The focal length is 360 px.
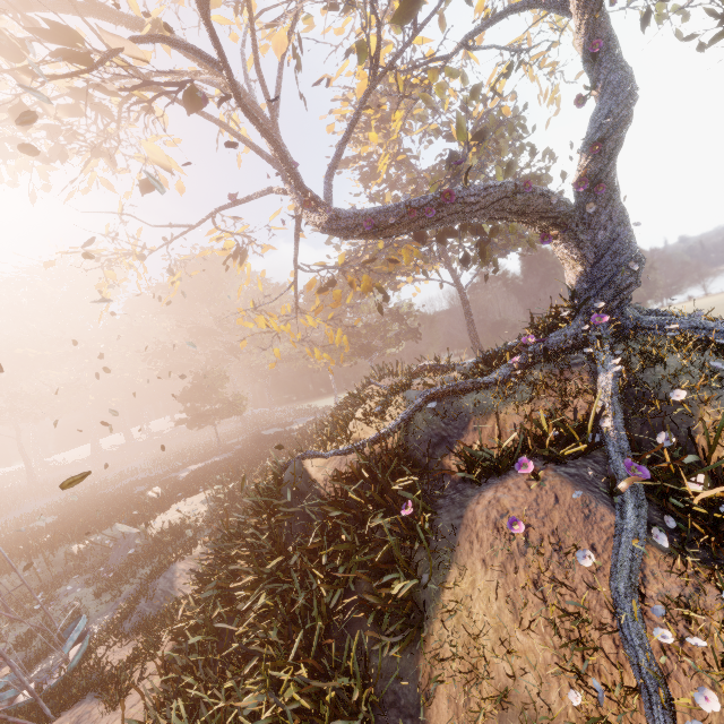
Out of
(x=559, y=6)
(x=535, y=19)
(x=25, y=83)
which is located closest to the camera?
(x=559, y=6)

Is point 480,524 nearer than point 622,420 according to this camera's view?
Yes

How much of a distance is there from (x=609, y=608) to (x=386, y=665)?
3.76 m

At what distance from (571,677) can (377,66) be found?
15.2 meters

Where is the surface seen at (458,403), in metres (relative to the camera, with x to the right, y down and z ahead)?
(2.57, 1.10, 9.60)

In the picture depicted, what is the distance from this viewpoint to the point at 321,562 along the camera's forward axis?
25.3 feet

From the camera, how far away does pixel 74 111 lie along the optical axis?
1384 centimetres

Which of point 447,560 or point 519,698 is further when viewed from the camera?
point 447,560

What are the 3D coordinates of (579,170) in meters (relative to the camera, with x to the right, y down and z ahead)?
(6.21, -5.47, 10.32)

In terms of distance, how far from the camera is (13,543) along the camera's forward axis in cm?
2350

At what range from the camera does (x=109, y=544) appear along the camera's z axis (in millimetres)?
19531

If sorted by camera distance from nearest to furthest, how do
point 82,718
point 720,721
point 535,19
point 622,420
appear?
point 720,721 < point 622,420 < point 82,718 < point 535,19

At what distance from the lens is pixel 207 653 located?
8.48 m

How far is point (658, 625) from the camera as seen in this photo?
414 cm

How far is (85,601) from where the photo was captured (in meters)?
15.0

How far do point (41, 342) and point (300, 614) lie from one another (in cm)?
6477

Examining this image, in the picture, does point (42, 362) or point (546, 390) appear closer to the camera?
point (546, 390)

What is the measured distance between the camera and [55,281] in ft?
182

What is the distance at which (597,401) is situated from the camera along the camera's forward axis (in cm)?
674

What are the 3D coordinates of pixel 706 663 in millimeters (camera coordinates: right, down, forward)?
(3340, 2923, 3510)

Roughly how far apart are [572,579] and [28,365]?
2623 inches

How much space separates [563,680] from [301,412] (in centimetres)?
6843

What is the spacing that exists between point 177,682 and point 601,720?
326 inches
